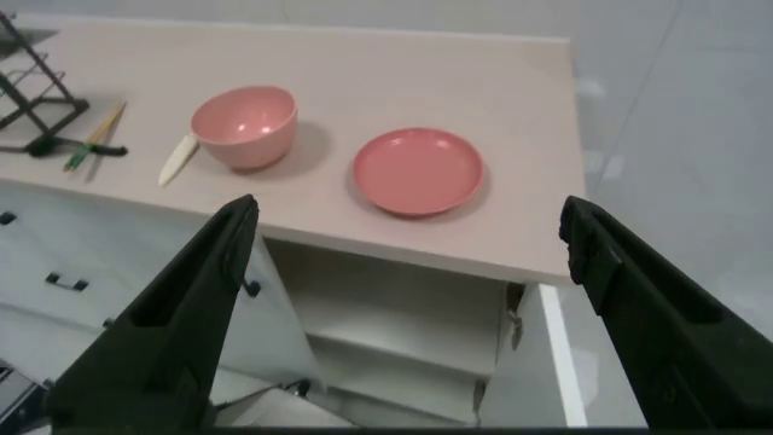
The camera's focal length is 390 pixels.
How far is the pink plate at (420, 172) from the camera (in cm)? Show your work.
Real size ≈ 16.4 cm
Opposite edges: (354, 172), (482, 172)
Apparent size = 482 − 354 = 128 px
Depth = focal length × real size / apparent size = 390 × 16.4 / 128 = 50.0 cm
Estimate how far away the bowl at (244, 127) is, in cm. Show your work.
Real size ≈ 14.8 cm
Opposite edges: (192, 127), (296, 127)
Apparent size = 296 − 192 = 104 px
Depth = focal length × real size / apparent size = 390 × 14.8 / 104 = 55.5 cm
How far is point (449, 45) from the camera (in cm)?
76.3
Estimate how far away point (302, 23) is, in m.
0.902
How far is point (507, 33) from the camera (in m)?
0.783
